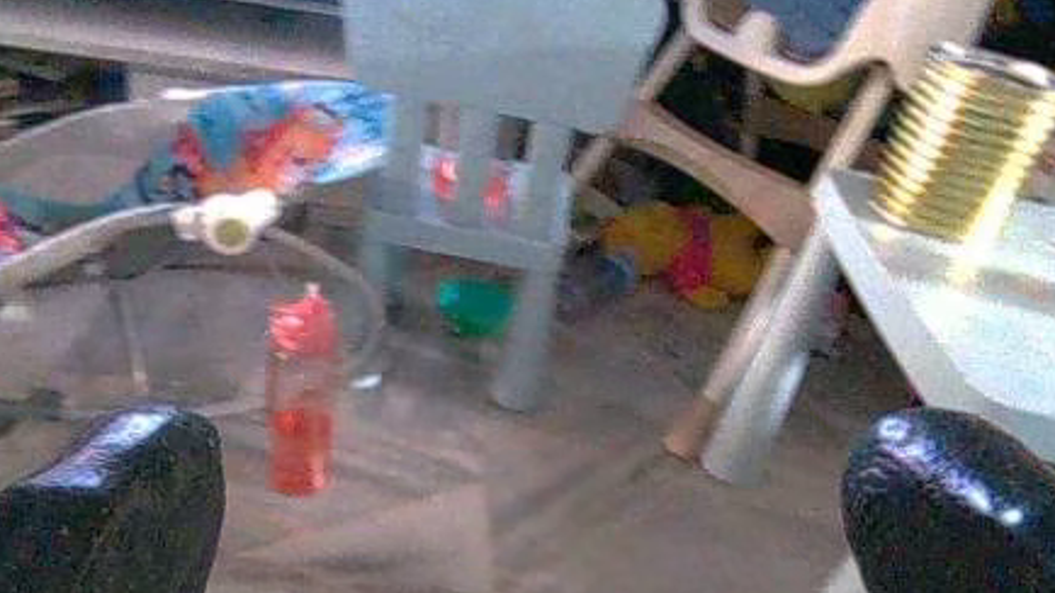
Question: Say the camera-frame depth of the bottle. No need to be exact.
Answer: about 46 inches

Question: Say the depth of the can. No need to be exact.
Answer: about 40 inches

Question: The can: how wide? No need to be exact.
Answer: about 6 inches

